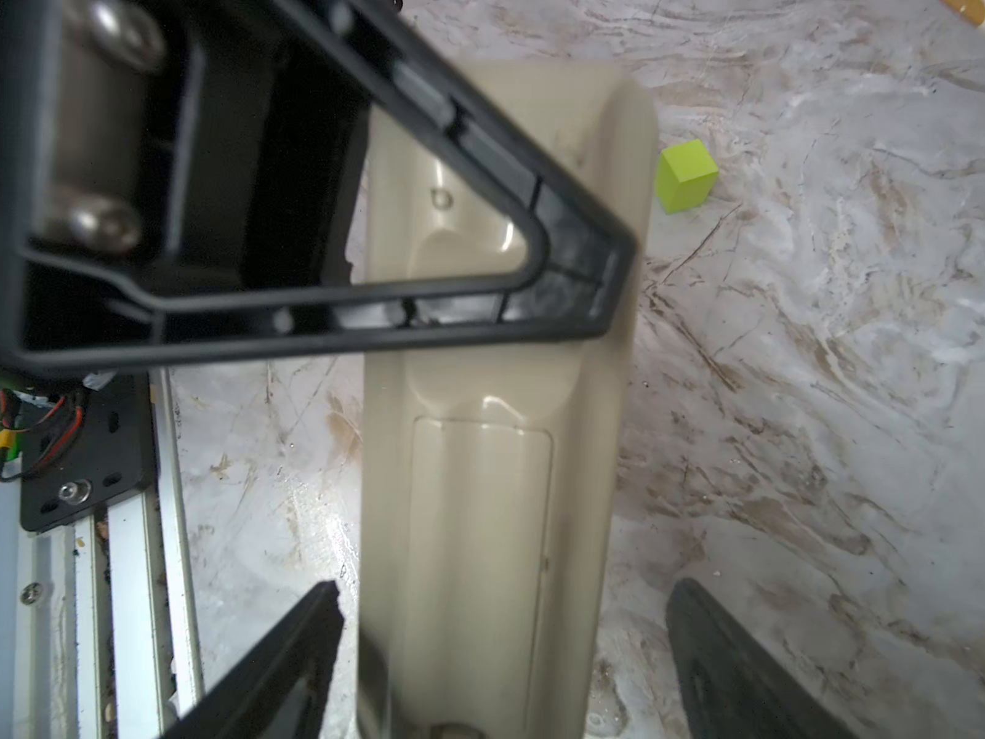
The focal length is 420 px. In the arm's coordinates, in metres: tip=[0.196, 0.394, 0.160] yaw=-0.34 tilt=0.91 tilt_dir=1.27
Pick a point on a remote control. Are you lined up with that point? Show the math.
Remote control: at (487, 512)
Spot straight below the gripper: (501, 602)
Error right in the picture ≈ 0.000 m
Error up in the picture ≈ 0.015 m
Picture right, in the arm's axes = (cos(yaw), sin(yaw)) = (cos(-0.34), sin(-0.34)) = (0.943, -0.333)
Picture up, in the arm's axes = (-sin(yaw), cos(yaw)) = (0.333, 0.943)
Move = error right · picture right + error up · picture up = 0.000 · (0.943, -0.333) + 0.015 · (0.333, 0.943) = (0.005, 0.014) m
Goal = tip + move = (0.196, 0.394) + (0.005, 0.014) = (0.201, 0.408) m
Distance to move = √(0.005² + 0.014²) = 0.015 m
Lined up (within 0.02 m)? 0.015 < 0.02, so yes
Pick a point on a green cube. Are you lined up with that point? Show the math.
Green cube: at (686, 177)
Spot straight below the gripper: (501, 602)
Error right in the picture ≈ 0.121 m
Error up in the picture ≈ 0.232 m
Picture right, in the arm's axes = (cos(yaw), sin(yaw)) = (cos(-0.34), sin(-0.34)) = (0.943, -0.333)
Picture up, in the arm's axes = (-sin(yaw), cos(yaw)) = (0.333, 0.943)
Move = error right · picture right + error up · picture up = 0.121 · (0.943, -0.333) + 0.232 · (0.333, 0.943) = (0.191, 0.178) m
Goal = tip + move = (0.196, 0.394) + (0.191, 0.178) = (0.387, 0.572) m
Distance to move = √(0.191² + 0.178²) = 0.261 m
Lined up (within 0.02 m)? 0.261 ≥ 0.02, so no
